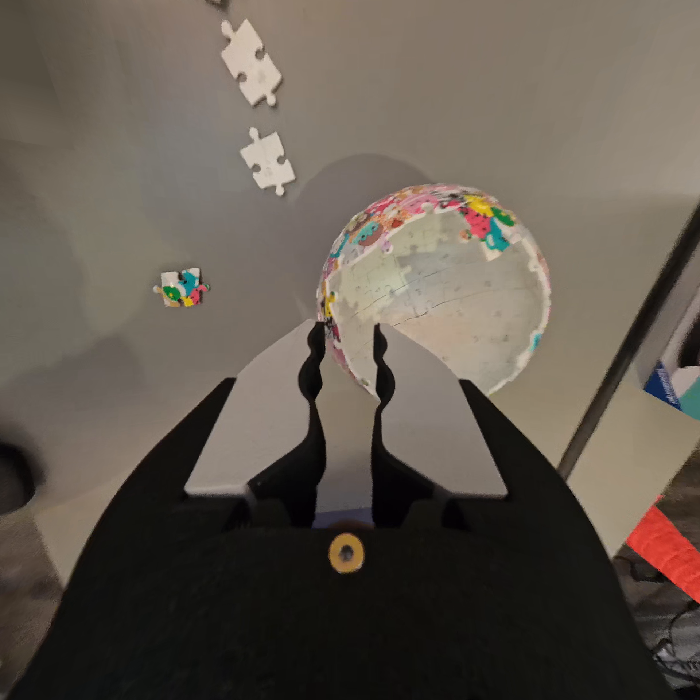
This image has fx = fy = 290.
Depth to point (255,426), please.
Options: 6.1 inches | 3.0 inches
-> 3.0 inches
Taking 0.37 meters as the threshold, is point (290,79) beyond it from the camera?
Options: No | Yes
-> No
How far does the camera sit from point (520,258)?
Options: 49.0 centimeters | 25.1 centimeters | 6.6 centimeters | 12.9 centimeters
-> 12.9 centimeters
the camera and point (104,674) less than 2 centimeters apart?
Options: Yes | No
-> No
